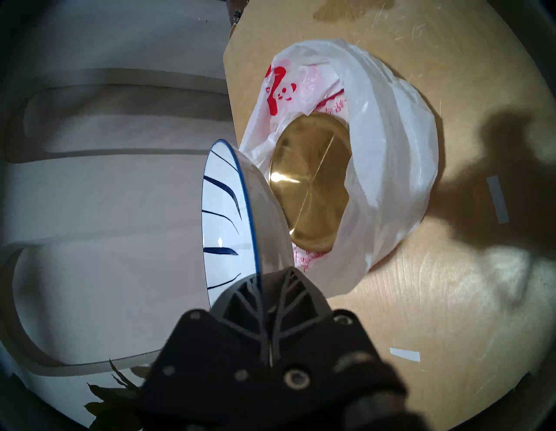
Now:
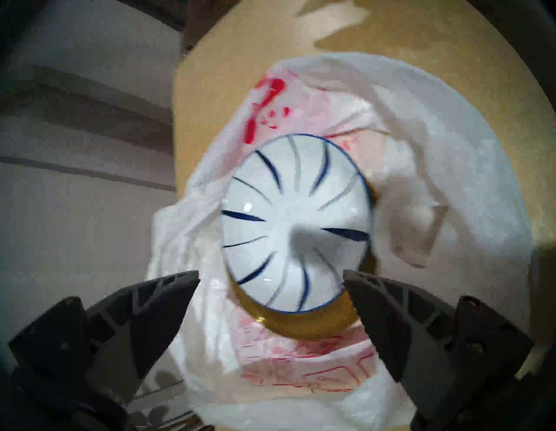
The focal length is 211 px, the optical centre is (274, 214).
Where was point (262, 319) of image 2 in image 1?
[295, 240]
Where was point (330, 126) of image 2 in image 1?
[324, 91]
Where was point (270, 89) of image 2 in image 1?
[276, 74]
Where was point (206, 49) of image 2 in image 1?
[241, 32]
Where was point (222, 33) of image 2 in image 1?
[250, 16]
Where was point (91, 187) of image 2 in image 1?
[180, 163]
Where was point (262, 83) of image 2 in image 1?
[269, 71]
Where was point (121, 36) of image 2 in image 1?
[170, 23]
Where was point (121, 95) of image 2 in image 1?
[186, 77]
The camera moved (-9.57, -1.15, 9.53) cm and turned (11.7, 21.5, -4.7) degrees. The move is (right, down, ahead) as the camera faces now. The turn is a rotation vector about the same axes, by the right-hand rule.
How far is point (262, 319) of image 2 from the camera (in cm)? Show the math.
In image 1: (295, 240)
Lens distortion: small
Without the rotation = (295, 240) rotated by (-11.7, -21.5, 4.7) degrees = (209, 286)
Shift in x = 209 − 262 = -53 px
Pixels from centre = 209 − 274 = -65 px
Depth = (focal length × move right − pixels from centre × move ahead) / shift = (211 × (-9.57) − (-65) × 9.53) / (-53) = (-2019.27 − (-619.45)) / (-53) = -1399.82 / (-53) = 26.4 cm
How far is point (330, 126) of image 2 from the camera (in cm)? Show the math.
In image 1: (324, 91)
Lens distortion: too large to triangulate
Estimated depth ≈ 22.8 cm
